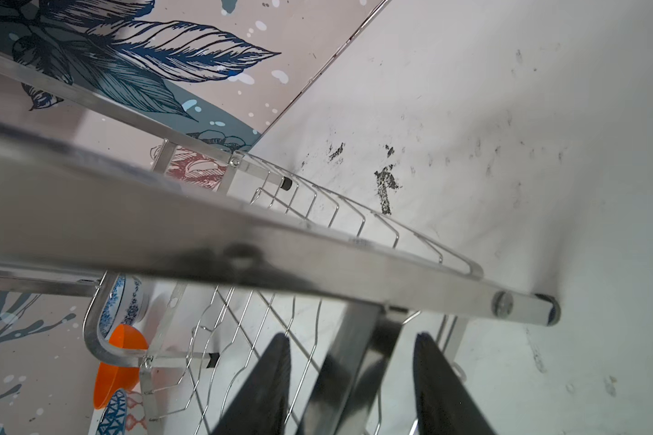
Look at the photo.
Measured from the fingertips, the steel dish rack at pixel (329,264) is 2 inches away.
